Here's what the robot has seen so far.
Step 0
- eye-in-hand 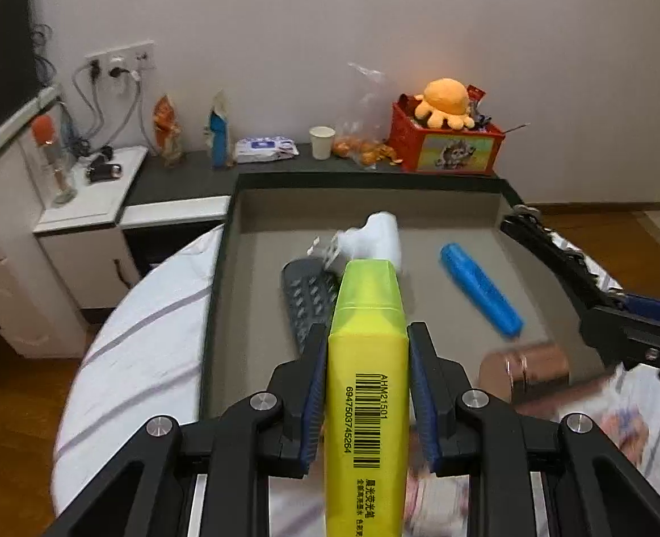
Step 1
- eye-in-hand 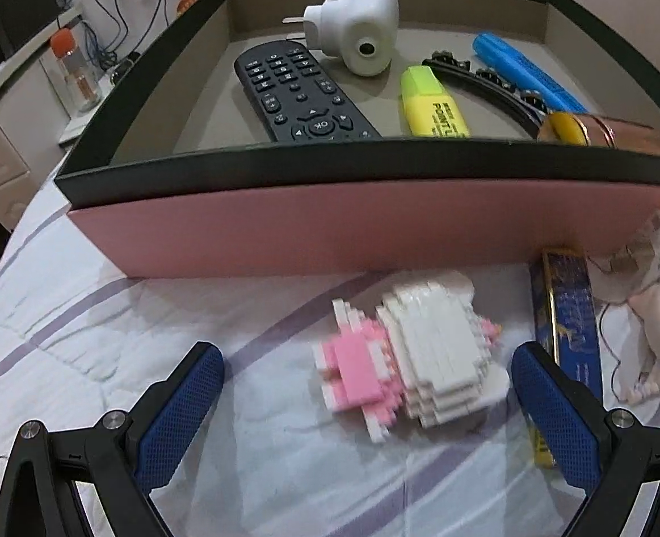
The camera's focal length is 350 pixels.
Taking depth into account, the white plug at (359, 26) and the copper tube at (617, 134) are five inches apart.
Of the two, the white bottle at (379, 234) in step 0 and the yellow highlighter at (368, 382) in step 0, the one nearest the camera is the yellow highlighter.
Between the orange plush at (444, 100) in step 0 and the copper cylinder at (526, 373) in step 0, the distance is thirty-seven inches.
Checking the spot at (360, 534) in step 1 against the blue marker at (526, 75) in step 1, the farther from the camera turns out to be the blue marker at (526, 75) in step 1.
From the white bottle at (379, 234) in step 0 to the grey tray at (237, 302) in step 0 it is five inches.
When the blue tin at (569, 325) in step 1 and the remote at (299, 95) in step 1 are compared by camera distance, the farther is the remote.
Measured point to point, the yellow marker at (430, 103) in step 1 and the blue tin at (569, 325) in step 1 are four inches apart.
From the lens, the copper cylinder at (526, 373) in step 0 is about eight inches away.
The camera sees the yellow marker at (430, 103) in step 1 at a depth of six inches.
